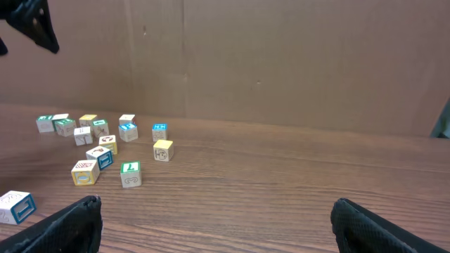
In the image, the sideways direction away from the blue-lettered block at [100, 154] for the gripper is right.
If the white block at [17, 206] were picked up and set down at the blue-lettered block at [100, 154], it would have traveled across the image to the right.
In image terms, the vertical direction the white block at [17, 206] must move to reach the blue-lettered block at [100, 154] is up.
